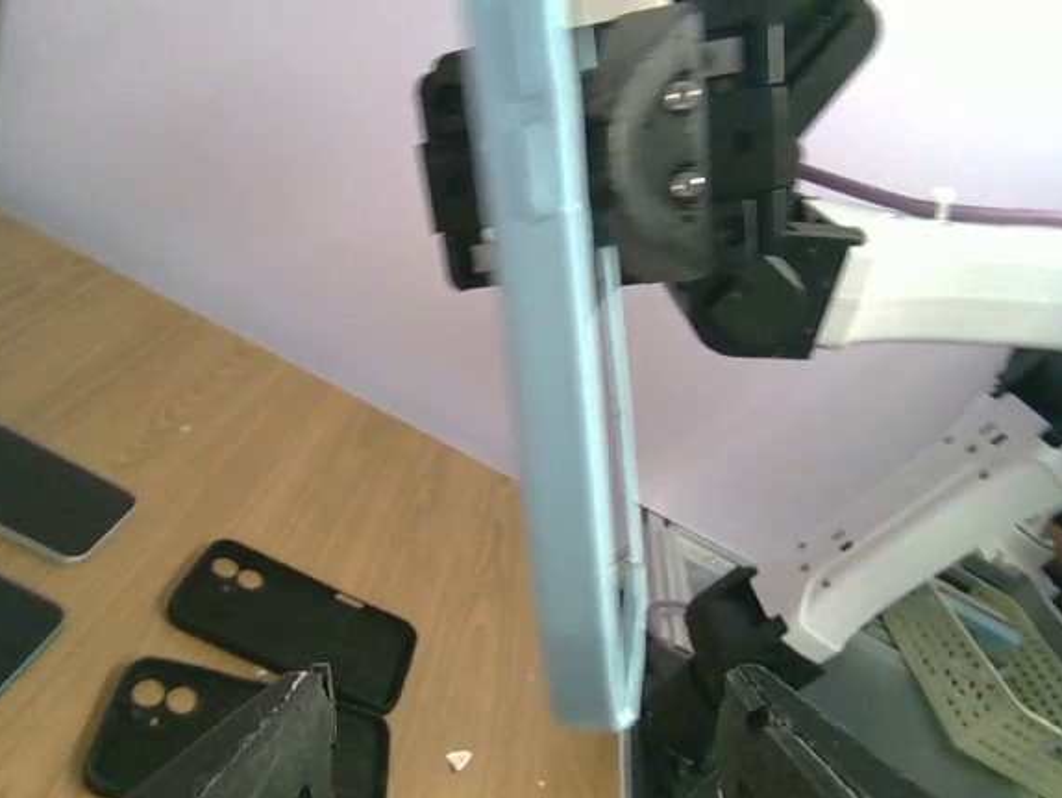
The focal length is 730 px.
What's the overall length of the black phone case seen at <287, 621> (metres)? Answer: Roughly 0.150 m.
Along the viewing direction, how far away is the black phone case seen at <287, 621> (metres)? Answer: Roughly 0.460 m.
